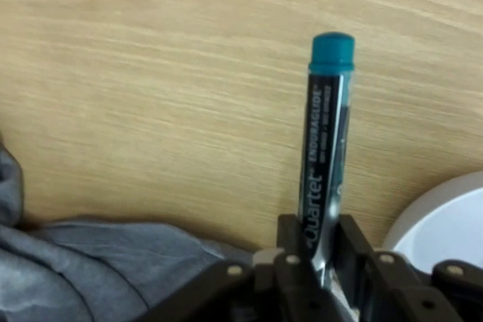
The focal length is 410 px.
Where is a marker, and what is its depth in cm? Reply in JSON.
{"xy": [332, 46], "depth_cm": 13.5}
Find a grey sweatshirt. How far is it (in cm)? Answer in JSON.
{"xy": [18, 296], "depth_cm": 33.6}
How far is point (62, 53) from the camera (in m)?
0.297
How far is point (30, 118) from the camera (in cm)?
32.2
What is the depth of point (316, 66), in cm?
13.8
